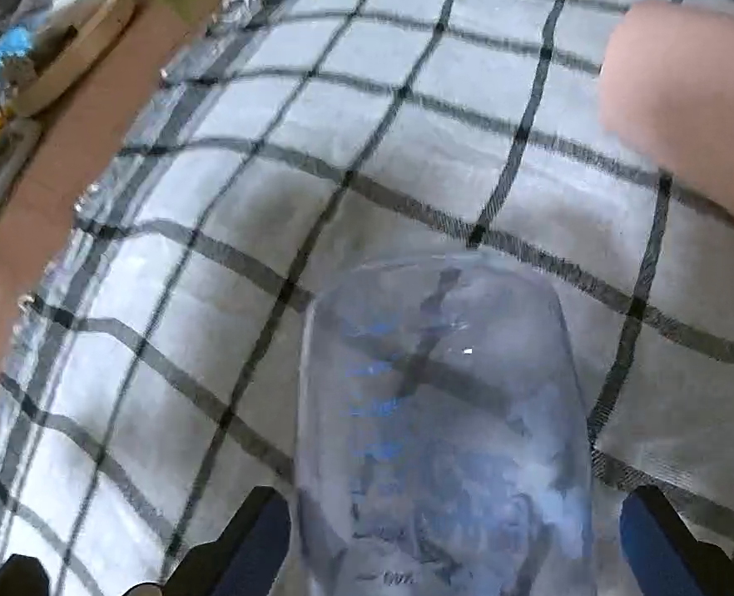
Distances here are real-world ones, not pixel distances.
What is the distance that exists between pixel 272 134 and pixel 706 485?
0.232m

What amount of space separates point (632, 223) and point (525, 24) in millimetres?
128

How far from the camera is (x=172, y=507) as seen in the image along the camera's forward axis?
178 millimetres

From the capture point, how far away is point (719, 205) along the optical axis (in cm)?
15.0

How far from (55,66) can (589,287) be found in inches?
19.47

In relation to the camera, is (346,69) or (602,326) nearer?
(602,326)

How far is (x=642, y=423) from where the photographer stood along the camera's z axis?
5.21 inches

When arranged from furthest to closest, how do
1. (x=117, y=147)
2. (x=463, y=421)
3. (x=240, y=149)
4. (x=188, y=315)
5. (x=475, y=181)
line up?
1. (x=117, y=147)
2. (x=240, y=149)
3. (x=188, y=315)
4. (x=475, y=181)
5. (x=463, y=421)

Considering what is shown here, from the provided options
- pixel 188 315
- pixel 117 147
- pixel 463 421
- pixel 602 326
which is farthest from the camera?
pixel 117 147

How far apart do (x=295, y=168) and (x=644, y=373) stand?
164 millimetres

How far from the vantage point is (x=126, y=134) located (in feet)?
0.989

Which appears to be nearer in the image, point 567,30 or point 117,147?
point 567,30

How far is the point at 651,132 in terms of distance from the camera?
0.142 m

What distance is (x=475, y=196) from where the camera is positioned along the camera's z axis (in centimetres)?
18.6

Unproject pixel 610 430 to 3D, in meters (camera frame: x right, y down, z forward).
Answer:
(0.071, 0.038, 0.135)

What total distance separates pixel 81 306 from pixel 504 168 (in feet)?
0.721

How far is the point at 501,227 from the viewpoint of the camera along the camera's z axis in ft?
0.578

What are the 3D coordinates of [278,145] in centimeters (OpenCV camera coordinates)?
(-4.3, -7.2, 23.5)

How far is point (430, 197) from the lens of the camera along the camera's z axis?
19.2 cm

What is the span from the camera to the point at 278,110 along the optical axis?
24.8cm

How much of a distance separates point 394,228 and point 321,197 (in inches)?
1.48

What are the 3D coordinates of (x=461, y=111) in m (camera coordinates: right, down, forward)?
(0.038, -0.080, 0.207)

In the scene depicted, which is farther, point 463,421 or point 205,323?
point 205,323
